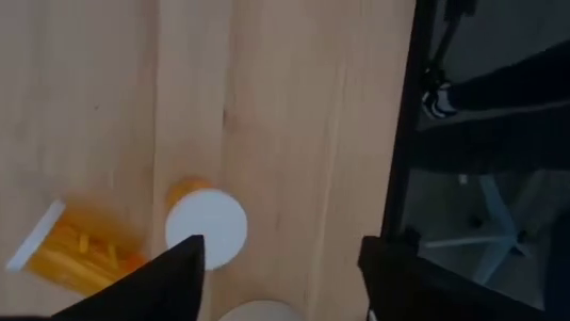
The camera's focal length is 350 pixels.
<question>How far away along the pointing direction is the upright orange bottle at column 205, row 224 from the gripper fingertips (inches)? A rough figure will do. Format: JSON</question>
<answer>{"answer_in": 3}</answer>
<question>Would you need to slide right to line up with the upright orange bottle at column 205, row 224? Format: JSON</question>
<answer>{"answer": false}</answer>
